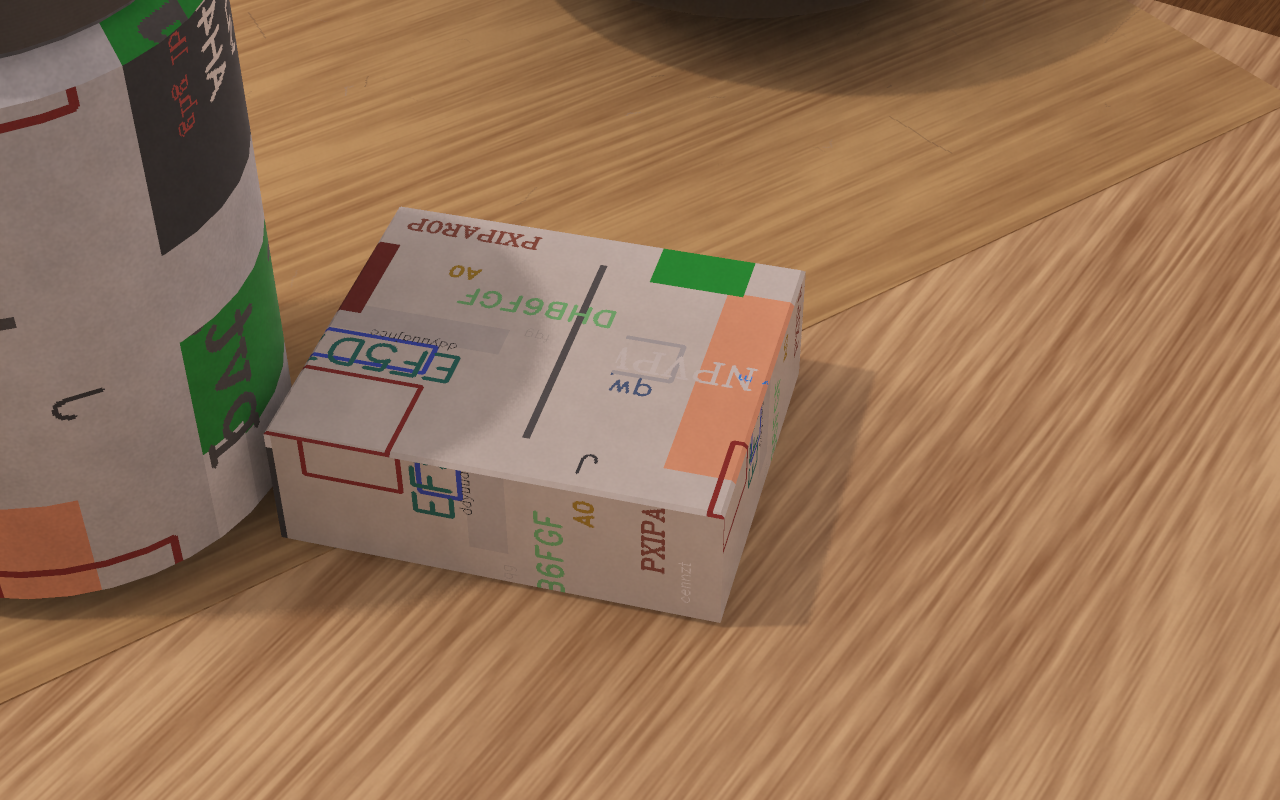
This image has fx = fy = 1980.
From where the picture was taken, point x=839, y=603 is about 37.7 cm away.
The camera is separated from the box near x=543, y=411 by 37.4 cm.
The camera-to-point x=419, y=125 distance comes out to 49.8 cm.
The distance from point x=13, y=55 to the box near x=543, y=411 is 11.9 cm.
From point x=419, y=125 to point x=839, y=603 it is 18.7 cm.
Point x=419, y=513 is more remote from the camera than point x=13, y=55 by 7.1 cm.
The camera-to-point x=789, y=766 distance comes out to 34.9 cm.
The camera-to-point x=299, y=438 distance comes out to 37.0 cm.
